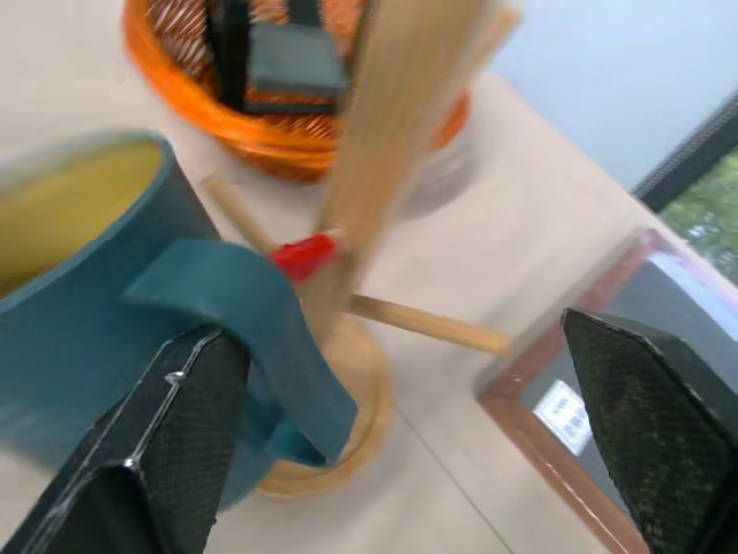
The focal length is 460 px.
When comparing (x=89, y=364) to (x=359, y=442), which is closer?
(x=89, y=364)

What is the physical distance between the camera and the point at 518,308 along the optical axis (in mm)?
360

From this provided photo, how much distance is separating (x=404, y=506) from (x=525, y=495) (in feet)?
0.266

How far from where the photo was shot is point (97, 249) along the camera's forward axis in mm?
84

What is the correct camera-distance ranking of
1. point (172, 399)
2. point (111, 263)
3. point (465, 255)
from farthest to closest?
point (465, 255)
point (111, 263)
point (172, 399)

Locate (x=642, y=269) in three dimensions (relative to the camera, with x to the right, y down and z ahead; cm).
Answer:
(25.5, -0.6, 41.1)

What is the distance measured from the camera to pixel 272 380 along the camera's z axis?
0.312 ft

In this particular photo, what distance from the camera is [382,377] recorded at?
28.6 cm

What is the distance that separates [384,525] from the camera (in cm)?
25.8

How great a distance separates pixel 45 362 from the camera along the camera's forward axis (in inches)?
3.45

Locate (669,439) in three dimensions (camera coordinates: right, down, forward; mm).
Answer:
(46, 24, 67)

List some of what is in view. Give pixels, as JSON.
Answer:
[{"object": "red-tipped peg", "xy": [306, 255]}]

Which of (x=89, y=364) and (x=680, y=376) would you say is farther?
(x=89, y=364)

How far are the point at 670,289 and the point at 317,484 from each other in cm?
35.5

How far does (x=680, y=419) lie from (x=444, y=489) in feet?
0.783

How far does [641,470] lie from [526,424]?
244 mm

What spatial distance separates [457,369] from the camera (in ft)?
1.042

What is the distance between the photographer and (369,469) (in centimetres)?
26.8
